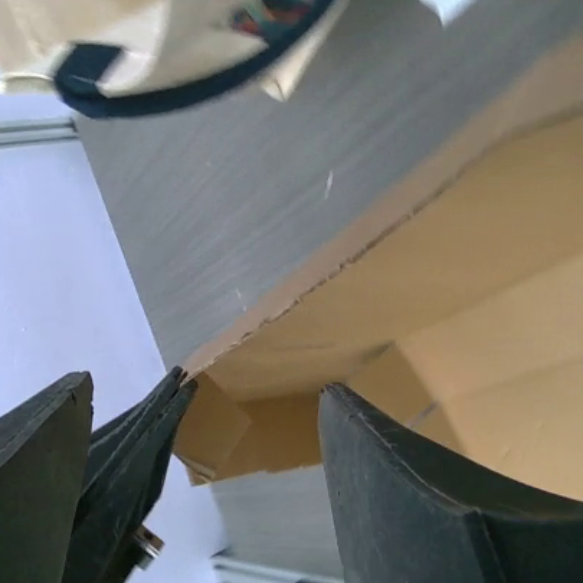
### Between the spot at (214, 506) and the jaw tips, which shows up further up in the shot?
In the shot, the jaw tips appear further up.

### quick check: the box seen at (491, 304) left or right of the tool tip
right

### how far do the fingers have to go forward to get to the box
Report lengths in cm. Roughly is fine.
The box: 18 cm.

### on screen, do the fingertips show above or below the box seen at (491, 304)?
The fingertips appear below the box seen at (491, 304) in the shot.

